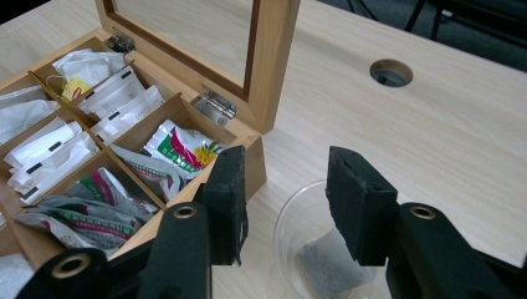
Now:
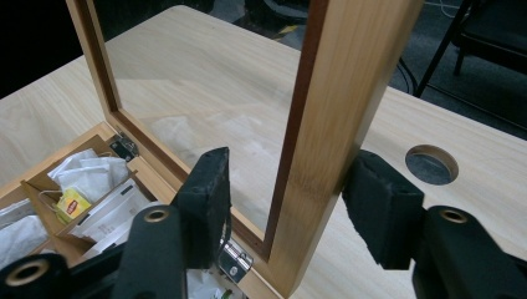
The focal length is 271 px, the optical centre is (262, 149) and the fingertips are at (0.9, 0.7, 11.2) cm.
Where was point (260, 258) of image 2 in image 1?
[241, 99]
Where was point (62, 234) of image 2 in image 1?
[72, 107]
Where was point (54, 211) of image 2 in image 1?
[60, 95]
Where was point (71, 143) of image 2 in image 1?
[71, 43]
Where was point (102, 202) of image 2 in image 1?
[105, 82]
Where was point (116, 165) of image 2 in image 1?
[114, 58]
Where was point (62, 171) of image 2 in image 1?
[66, 62]
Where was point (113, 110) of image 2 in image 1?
[110, 12]
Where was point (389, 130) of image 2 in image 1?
[357, 48]
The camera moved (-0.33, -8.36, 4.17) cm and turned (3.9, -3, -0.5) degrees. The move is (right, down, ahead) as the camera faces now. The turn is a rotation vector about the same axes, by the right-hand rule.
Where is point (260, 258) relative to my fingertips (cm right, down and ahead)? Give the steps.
Match in image 1: (241, 99)
Lens distortion: small
With the camera's turn undone = (241, 99) rotated by (-3.9, 3, 0.5) degrees = (256, 118)
Disparity in y = 118 − 258 = -140 px
Pixels from centre = 118 − 149 = -31 px
Depth = (focal length × move down − pixels from centre × move ahead) ÷ disparity = (271 × (-8.36) − (-31) × 4.17) ÷ (-140) = (-2265.56 − (-129.27)) ÷ (-140) = -2136.29 ÷ (-140) = 15.3 cm
Right of the camera = (x − centre x) × depth ÷ focal length = (260 − 262) × 15.3 ÷ 271 = -0.1 cm
Down from the camera = (y − centre y) × depth ÷ focal length = (258 − 149) × 15.3 ÷ 271 = 6.2 cm
Offset = (right, down, depth) − fingertips = (-0.1, 6.2, 15.3) − (0.9, 0.7, 11.2) = (-1.0, 5.5, 4.1) cm
Between the fingers? no
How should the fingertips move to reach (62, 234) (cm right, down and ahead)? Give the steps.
Match in image 1: (72, 107)
Lens distortion: small
With the camera's turn undone = (72, 107) rotated by (-3.9, 3, 0.5) degrees = (94, 125)
Disparity in y = 125 − 234 = -109 px
Pixels from centre = 125 − 149 = -24 px
Depth = (focal length × move down − pixels from centre × move ahead) ÷ disparity = (271 × (-8.36) − (-24) × 4.17) ÷ (-109) = (-2265.56 − (-100.08)) ÷ (-109) = -2165.48 ÷ (-109) = 19.9 cm
Right of the camera ≈ -14.9 cm
Down from the camera ≈ 6.4 cm
Offset = (right, down, depth) − fingertips = (-14.9, 6.4, 19.9) − (0.9, 0.7, 11.2) = (-15.8, 5.7, 8.7) cm
Between the fingers? no
